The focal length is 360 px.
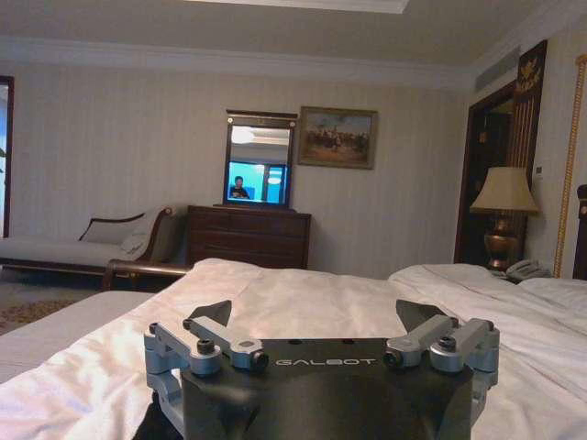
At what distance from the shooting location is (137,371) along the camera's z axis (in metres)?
0.663

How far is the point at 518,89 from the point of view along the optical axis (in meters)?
2.725

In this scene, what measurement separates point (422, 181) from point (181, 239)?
2493mm

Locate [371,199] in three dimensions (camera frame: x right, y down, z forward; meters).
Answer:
(0.791, -0.251, 3.697)

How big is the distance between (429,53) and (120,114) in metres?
3.088

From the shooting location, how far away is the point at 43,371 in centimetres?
63.6

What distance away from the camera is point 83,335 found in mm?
1230

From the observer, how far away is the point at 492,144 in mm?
3405

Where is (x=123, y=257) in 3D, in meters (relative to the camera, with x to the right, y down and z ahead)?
(-1.470, 0.286, 3.099)

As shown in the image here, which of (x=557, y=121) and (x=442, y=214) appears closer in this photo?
(x=557, y=121)

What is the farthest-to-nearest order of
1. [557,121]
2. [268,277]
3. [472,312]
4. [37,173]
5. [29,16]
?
[37,173], [29,16], [557,121], [268,277], [472,312]

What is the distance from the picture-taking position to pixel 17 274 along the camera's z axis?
3.506 m

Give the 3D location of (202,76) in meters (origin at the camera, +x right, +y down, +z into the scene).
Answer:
(-0.934, -1.494, 3.654)

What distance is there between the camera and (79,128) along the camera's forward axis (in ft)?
12.124

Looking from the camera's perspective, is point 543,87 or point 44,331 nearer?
point 44,331

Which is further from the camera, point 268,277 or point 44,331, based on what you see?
point 268,277

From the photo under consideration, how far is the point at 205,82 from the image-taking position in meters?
3.658

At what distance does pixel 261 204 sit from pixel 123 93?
181.3 centimetres

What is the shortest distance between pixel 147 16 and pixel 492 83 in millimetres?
3032

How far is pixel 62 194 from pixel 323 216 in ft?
8.880

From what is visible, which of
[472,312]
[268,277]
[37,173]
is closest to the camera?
[472,312]

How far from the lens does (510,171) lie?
92.71 inches

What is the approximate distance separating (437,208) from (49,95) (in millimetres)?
4126
